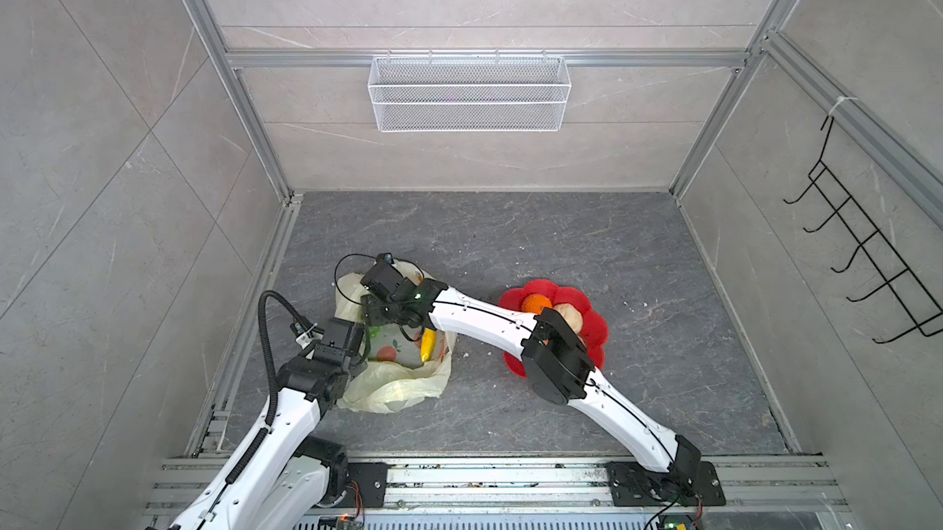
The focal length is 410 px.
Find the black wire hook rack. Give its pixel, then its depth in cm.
(930, 319), 59.3 cm
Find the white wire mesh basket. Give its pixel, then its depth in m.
(404, 99), 0.952 m
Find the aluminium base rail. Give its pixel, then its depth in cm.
(414, 486), 76.3 cm
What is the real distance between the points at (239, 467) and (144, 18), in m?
0.749
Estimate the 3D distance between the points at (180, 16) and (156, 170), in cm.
32.6
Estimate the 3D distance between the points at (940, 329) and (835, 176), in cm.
29.5
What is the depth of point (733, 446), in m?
0.796
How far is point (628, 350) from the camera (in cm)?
92.1
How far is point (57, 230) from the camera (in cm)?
57.2
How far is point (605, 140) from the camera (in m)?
1.128
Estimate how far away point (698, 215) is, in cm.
119.3
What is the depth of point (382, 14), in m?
0.864
